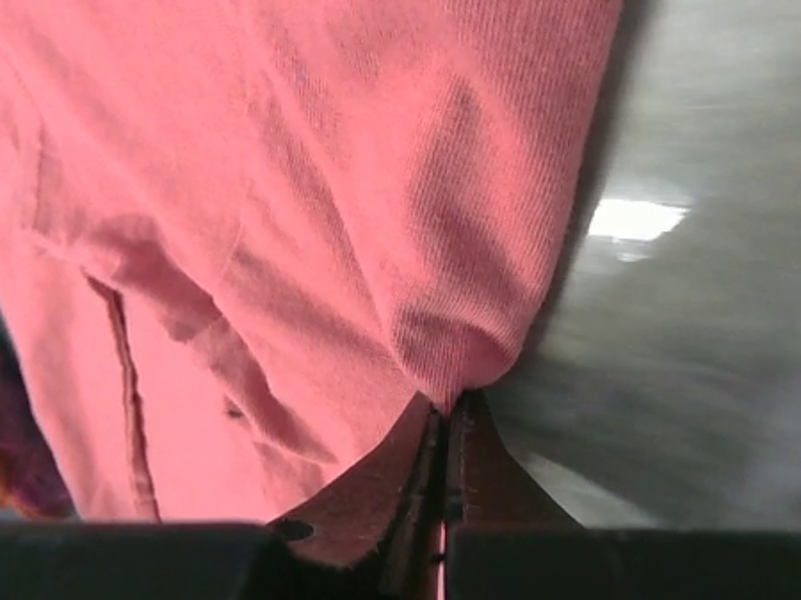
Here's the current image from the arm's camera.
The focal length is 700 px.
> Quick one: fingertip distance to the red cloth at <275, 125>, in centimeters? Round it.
7
